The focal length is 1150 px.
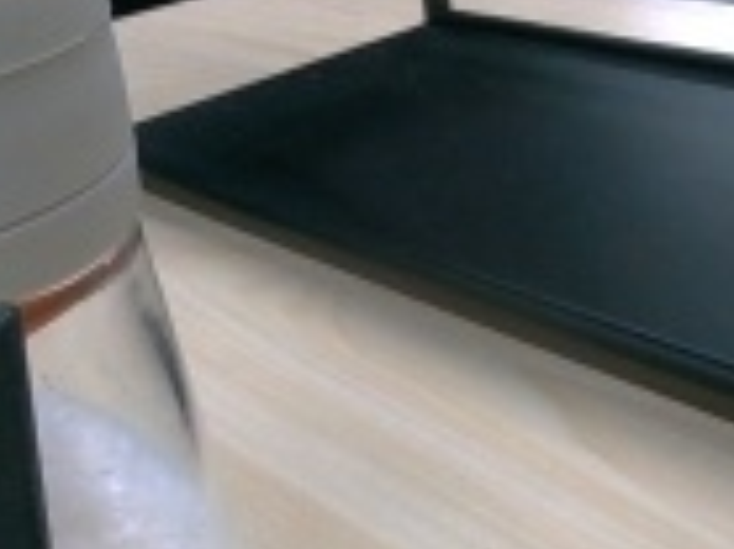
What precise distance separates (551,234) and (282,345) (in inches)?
3.44

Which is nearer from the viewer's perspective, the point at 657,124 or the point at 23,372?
the point at 23,372

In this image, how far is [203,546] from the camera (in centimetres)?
15.2

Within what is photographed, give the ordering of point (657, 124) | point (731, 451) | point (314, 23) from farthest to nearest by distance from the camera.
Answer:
point (314, 23)
point (657, 124)
point (731, 451)

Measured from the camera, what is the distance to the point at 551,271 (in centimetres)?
30.5

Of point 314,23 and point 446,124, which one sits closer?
point 446,124

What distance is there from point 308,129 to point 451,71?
73mm

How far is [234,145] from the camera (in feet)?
1.345

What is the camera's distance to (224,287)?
1.038 feet

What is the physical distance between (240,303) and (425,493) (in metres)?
0.098

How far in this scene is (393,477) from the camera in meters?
0.234

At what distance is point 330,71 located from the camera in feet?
1.543

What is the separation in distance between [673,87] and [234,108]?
16.5 cm

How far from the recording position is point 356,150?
394 millimetres

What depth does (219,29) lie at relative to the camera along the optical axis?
0.584 meters

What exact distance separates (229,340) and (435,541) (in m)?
0.093

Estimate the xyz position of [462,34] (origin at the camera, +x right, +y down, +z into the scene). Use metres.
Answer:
(0.043, -0.106, 0.505)

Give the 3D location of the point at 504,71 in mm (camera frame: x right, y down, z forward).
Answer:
(55, -80, 448)

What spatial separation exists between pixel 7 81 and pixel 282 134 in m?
0.309

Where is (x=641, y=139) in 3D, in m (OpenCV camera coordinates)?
(0.092, -0.045, 0.377)

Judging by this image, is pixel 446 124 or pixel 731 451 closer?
pixel 731 451

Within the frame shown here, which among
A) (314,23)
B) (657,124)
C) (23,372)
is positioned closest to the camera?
(23,372)

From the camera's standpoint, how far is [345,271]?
1.068 feet
